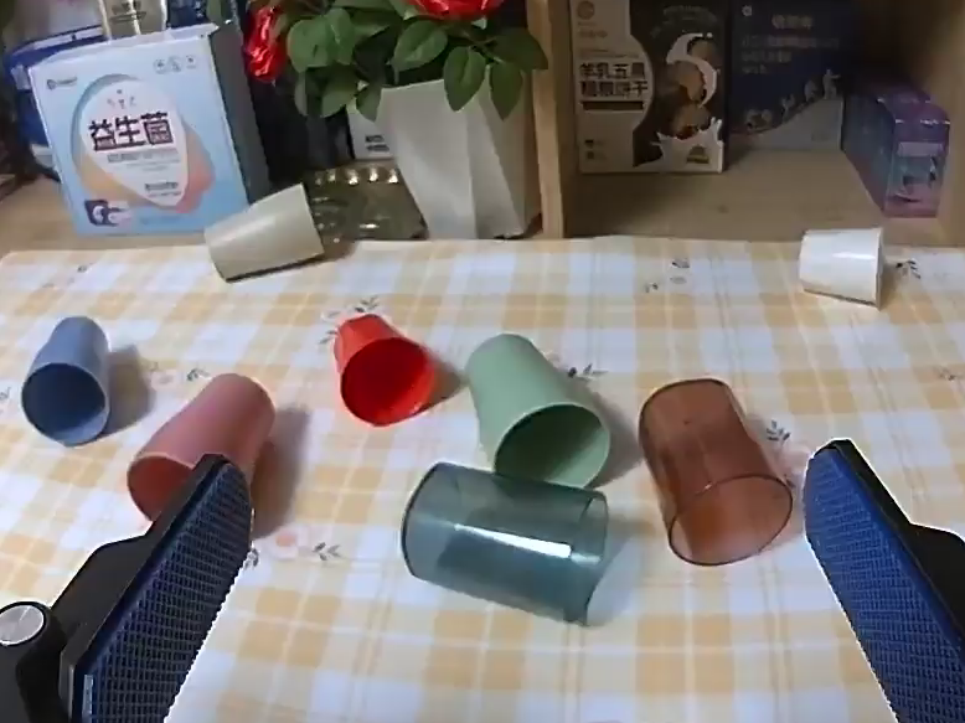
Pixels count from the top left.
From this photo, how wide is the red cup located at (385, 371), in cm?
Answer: Around 6.6 centimetres, I'd say.
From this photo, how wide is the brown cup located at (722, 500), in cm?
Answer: Around 5.9 centimetres, I'd say.
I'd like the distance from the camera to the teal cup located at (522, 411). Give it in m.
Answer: Depth: 0.413 metres.
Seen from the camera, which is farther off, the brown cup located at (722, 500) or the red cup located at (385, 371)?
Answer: That would be the red cup.
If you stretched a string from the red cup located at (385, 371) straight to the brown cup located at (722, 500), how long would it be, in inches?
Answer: Straight line: 10.0 inches.
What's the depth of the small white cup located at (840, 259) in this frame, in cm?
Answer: That's 56.8 centimetres.
